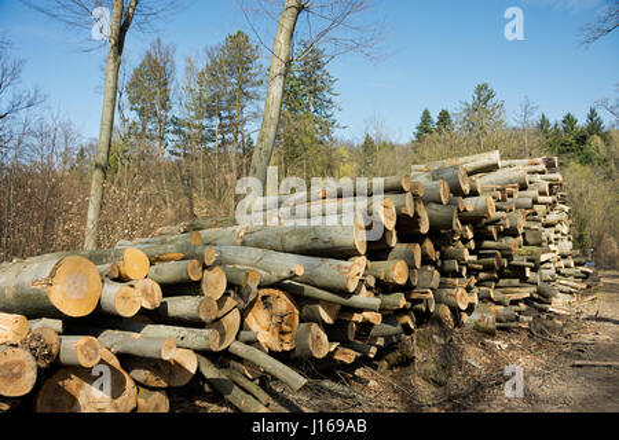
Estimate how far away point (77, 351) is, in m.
2.822
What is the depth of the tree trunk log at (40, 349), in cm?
278.7
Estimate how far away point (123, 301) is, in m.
3.084
